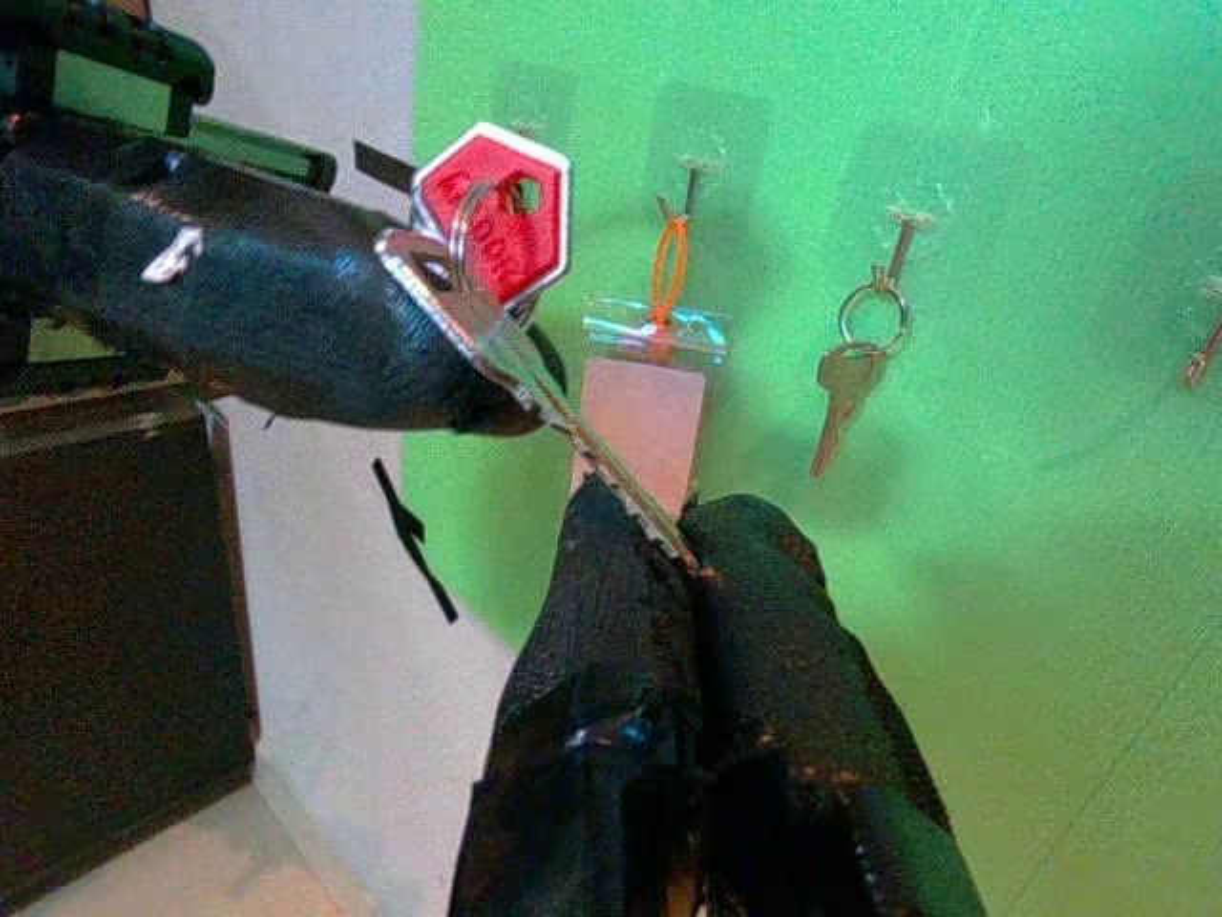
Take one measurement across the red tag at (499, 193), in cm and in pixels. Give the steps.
True size ≈ 1.8 cm
Edges: (454, 142), (566, 269)
Size in pixels = √((566 − 454)² + (269 − 142)²) = 169 px
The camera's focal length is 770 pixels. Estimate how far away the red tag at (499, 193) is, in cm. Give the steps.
Distance from the camera = focal length × true size / size in pixels = 770 × 1.8 / 169 = 8.2 cm
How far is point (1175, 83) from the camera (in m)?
0.175
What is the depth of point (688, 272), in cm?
27.7
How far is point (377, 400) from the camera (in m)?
0.077
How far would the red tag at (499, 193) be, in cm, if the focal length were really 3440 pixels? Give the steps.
Distance from the camera = focal length × true size / size in pixels = 3440 × 1.8 / 169 = 36.6 cm
